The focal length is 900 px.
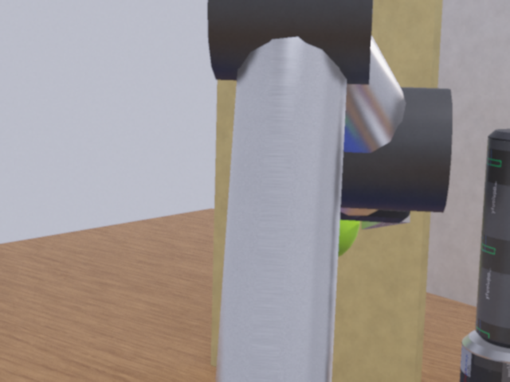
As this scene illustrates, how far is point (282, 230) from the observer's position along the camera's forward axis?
45.2cm

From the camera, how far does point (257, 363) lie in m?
0.442

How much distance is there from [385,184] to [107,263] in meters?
4.548

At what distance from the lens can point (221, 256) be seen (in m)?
3.282

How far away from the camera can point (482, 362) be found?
0.558 m

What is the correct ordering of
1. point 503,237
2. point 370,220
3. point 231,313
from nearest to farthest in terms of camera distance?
point 231,313 < point 503,237 < point 370,220

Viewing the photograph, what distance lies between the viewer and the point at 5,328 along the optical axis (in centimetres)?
375.6

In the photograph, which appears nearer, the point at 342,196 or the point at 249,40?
the point at 249,40

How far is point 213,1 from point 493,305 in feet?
0.842

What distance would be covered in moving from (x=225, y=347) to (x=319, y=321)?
0.164 feet

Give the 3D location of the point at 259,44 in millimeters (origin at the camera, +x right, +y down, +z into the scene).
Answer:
(2, -77, 473)

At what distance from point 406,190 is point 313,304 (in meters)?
0.126

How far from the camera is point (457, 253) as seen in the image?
14.339ft

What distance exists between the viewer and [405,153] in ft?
1.753

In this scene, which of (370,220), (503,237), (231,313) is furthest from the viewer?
(370,220)

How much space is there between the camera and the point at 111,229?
5939 mm

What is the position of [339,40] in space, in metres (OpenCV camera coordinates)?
(0.044, -0.078, 0.466)

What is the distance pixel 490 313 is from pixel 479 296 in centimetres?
1.5

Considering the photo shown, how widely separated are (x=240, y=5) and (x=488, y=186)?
0.664 feet

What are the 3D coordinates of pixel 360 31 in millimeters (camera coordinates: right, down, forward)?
(54, -82, 462)

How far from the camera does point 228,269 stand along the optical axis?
46.6cm

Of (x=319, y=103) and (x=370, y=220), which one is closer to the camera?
(x=319, y=103)
